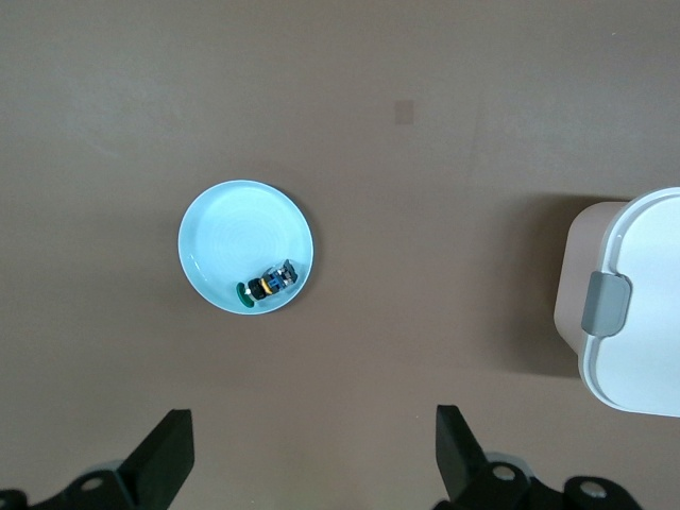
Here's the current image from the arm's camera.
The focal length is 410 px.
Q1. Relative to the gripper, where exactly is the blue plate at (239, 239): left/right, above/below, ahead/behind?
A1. Reaching the blue plate at (239, 239) means the fingers travel 5.2 in left, 2.1 in up and 16.1 in forward.

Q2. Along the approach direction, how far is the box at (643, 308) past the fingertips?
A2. To be level with the box at (643, 308), the gripper must still advance 9.4 in.

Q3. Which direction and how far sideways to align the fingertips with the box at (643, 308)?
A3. In the left-right direction, the box at (643, 308) is displaced from the claw by 12.0 in right.

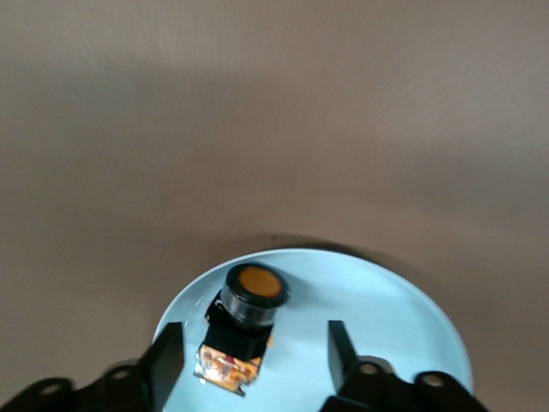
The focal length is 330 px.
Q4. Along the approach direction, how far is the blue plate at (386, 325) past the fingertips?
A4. To be level with the blue plate at (386, 325), the gripper must still advance 1.1 in.

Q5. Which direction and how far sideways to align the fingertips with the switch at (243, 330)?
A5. In the left-right direction, the switch at (243, 330) is displaced from the claw by 0.3 in left.

